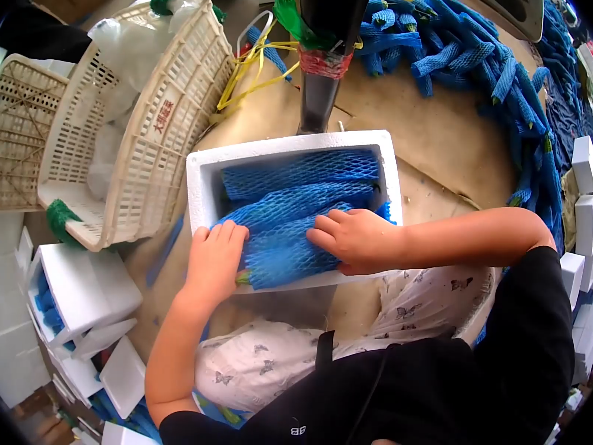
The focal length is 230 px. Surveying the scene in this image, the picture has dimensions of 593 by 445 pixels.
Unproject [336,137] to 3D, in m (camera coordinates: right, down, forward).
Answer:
(0.061, -0.131, 0.330)

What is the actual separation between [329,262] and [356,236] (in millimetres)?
67

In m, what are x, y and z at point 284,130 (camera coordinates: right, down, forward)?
(-0.033, -0.249, 0.586)

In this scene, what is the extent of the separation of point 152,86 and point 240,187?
0.851ft

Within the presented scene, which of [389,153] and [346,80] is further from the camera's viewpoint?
[346,80]

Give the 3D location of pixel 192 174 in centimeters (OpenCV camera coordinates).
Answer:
(-16.5, -7.6, 33.1)

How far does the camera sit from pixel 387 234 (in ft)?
0.864

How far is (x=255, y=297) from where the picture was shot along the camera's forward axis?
1.839 ft

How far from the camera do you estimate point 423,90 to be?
0.524 metres

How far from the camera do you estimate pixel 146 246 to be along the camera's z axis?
0.556 m

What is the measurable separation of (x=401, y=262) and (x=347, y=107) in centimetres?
47.2

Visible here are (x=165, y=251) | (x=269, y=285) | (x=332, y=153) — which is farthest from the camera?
(x=165, y=251)

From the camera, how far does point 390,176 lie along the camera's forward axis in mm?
334

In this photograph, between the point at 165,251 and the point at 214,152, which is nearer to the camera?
the point at 214,152

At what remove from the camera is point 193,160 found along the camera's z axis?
0.329 metres

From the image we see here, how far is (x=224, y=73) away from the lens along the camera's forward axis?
0.514 meters

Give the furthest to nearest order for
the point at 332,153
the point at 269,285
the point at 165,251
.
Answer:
1. the point at 165,251
2. the point at 332,153
3. the point at 269,285

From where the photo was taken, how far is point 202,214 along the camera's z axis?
0.338m

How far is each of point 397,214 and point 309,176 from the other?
0.501 feet

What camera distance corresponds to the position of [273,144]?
32.8cm

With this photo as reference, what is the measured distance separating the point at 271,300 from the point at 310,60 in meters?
0.521

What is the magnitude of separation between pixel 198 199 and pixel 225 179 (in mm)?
63

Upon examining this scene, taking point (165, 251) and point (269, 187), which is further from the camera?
point (165, 251)
